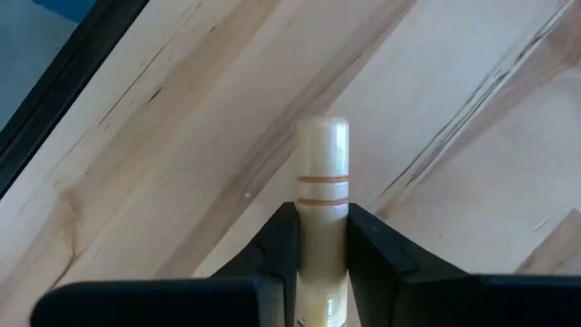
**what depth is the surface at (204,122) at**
It's 12.2 centimeters away.

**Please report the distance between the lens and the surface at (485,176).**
Around 10.4 centimeters.

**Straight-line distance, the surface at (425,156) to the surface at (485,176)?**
I get 2.2 centimeters.

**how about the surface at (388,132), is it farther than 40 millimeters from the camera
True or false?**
true

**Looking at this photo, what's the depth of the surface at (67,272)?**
Around 13.0 centimeters.

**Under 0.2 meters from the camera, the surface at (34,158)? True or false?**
true

